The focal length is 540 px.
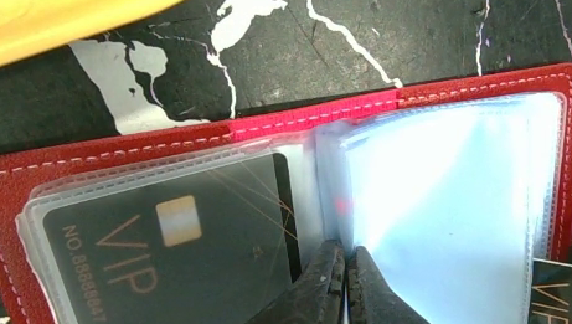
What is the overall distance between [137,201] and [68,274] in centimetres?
2.4

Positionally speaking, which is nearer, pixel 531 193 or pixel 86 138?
pixel 86 138

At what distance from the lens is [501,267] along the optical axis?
15.3cm

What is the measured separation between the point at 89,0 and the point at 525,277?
13.8cm

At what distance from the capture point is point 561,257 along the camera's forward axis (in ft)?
0.544

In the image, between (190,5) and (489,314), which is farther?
(489,314)

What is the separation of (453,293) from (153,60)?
10.4cm

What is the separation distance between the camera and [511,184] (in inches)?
5.73

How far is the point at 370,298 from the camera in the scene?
0.099 m

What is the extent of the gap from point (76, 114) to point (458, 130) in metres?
0.092

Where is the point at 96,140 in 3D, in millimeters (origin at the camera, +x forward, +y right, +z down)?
(127, -42, -4)

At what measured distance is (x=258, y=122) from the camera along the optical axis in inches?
5.22

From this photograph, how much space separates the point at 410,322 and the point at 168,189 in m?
0.068

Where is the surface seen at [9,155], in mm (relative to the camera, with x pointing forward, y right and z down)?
(124, -59, -1)

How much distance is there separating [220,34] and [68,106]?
0.120 ft

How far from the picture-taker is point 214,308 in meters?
0.141

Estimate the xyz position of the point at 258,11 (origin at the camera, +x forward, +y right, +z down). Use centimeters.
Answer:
(12.6, -0.6, -3.4)

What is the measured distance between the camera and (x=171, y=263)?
0.443 feet

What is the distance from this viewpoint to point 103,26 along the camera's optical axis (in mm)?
79

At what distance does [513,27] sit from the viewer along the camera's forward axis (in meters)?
0.140
